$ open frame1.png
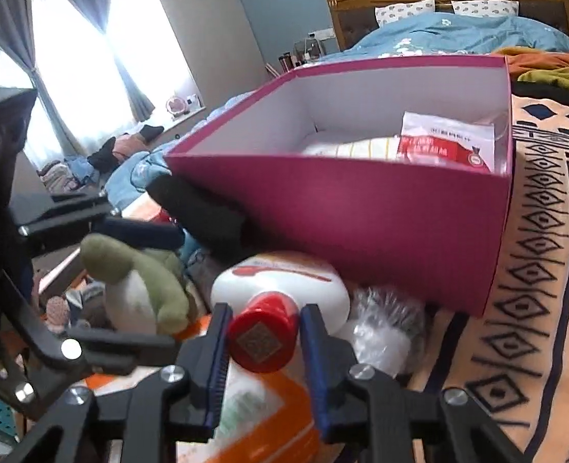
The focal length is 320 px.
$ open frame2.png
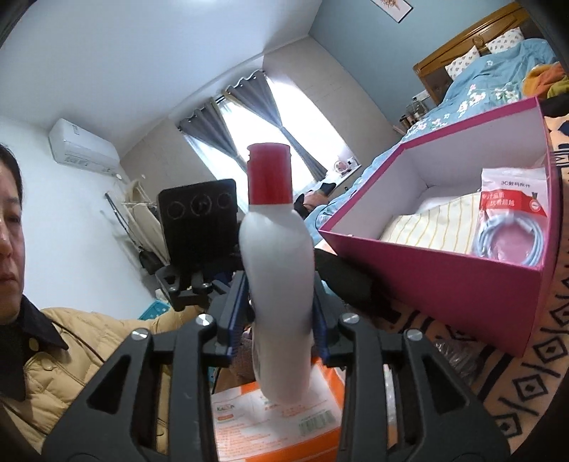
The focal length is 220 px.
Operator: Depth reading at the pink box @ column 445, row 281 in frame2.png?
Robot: 0.10 m
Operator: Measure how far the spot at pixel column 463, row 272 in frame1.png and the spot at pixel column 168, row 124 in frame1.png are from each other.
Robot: 2.63 m
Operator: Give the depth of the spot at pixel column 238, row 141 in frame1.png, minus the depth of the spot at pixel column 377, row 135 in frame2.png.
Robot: -2.12 m
